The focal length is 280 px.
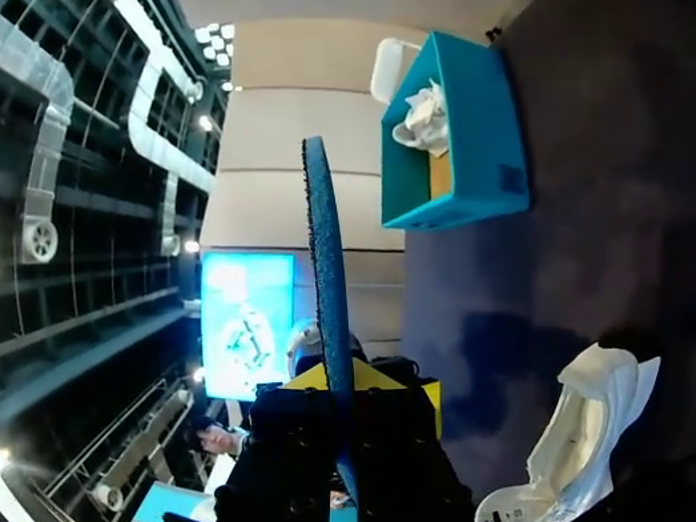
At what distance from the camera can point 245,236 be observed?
188.2 centimetres

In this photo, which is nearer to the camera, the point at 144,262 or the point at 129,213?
the point at 129,213

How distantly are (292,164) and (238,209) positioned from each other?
56.6 centimetres

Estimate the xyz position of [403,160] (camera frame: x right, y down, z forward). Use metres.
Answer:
(0.147, -0.263, 0.694)

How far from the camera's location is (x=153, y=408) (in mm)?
3930

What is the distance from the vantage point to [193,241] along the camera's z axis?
5435mm

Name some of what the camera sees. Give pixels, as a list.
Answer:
- insole (322, 262)

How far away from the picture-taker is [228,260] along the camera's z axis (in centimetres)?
174.7

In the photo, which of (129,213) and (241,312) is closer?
(241,312)

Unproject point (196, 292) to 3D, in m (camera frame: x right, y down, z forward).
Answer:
(-3.298, 0.692, 5.449)

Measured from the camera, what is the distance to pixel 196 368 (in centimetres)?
530.1

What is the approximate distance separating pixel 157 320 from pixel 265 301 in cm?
417.1

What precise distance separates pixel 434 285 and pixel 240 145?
2.036m

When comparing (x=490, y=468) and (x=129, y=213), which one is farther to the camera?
(x=129, y=213)

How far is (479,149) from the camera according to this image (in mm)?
333

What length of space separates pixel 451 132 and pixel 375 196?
6.117 feet

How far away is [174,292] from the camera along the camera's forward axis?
5301 millimetres

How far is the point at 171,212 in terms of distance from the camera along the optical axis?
4.653 m
